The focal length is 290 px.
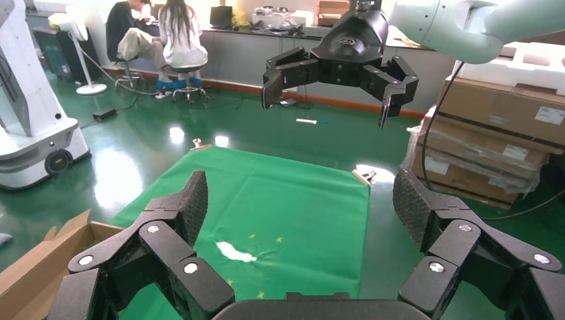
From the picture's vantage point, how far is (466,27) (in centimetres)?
51.2

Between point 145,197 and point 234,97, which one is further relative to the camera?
point 234,97

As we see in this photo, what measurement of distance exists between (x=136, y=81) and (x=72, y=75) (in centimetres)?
90.3

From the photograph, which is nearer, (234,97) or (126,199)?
(126,199)

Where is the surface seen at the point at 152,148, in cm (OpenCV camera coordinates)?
(-121.4, -14.1, 267.7)

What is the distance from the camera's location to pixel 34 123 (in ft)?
6.800

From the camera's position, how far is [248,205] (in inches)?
29.84

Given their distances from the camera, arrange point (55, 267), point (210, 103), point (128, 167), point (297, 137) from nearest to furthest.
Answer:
point (55, 267) → point (128, 167) → point (297, 137) → point (210, 103)

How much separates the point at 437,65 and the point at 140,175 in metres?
2.900

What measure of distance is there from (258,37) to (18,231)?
2.958 meters

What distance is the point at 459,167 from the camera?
191.1cm

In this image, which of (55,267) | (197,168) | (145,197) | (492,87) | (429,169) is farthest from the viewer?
(429,169)

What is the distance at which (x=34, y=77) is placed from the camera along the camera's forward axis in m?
2.039

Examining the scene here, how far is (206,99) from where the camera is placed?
12.080ft

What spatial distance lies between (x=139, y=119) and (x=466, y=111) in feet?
10.012

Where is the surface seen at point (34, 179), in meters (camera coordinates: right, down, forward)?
(-1.852, 0.115, 2.140)

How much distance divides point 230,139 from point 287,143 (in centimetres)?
55.8

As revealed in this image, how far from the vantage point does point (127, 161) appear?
2497mm

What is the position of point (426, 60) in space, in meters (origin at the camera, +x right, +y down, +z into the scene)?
(1.405, -1.012, 2.822)

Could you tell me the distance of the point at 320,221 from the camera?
2.373 feet

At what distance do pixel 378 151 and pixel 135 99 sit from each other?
2998 millimetres

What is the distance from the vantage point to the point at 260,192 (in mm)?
804

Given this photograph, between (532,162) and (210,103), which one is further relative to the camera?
(210,103)
